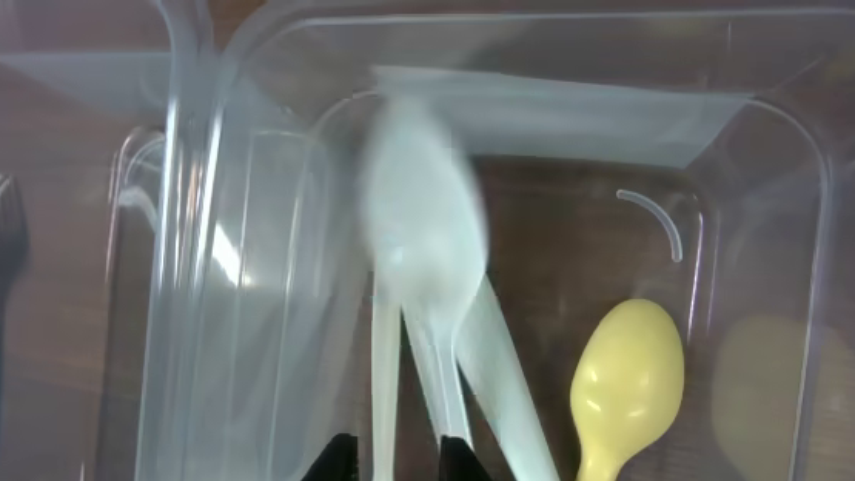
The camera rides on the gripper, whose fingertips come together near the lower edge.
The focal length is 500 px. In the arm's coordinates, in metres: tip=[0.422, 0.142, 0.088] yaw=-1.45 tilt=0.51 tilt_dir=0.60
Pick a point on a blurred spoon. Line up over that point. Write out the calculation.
Blurred spoon: at (424, 208)
Where the gripper would land: (459, 378)
Error right in the image ≈ -0.012 m
Error up in the image ≈ 0.061 m
Image right, in the arm's axes = (cos(yaw), sin(yaw)) = (cos(-1.45), sin(-1.45)) = (0.121, -0.993)
Image up, in the arm's axes = (-sin(yaw), cos(yaw)) = (0.993, 0.121)
Move = error right · image right + error up · image up = -0.012 · (0.121, -0.993) + 0.061 · (0.993, 0.121) = (0.059, 0.019) m
Goal = tip + move = (0.422, 0.142) + (0.059, 0.019) = (0.481, 0.161) m
Distance to move = √(0.059² + 0.019²) = 0.062 m
Lined up to begin with (within 0.02 m)? 0.062 ≥ 0.02, so no
